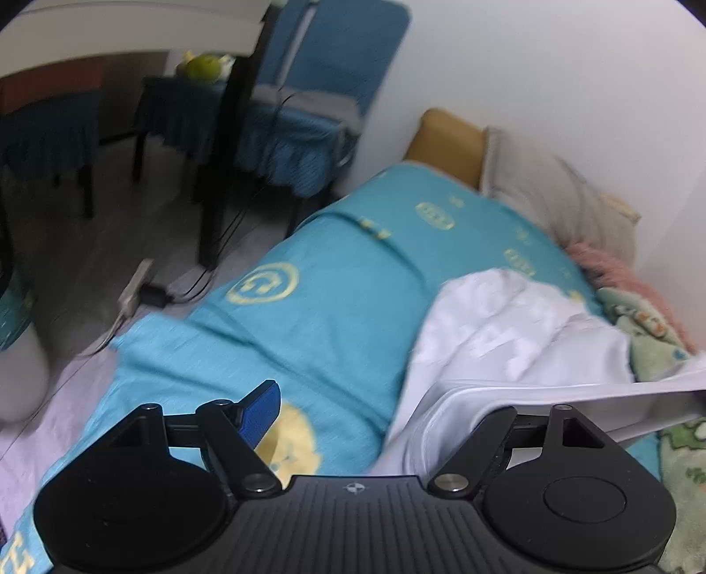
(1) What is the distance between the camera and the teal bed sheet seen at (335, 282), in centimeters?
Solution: 34 centimeters
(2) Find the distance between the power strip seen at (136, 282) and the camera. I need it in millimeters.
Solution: 640 millimeters
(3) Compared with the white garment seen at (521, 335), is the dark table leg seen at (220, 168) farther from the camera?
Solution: Yes
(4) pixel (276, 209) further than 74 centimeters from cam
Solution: Yes
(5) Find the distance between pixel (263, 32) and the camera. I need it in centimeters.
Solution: 44 centimeters
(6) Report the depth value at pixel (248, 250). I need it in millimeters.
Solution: 951 millimeters
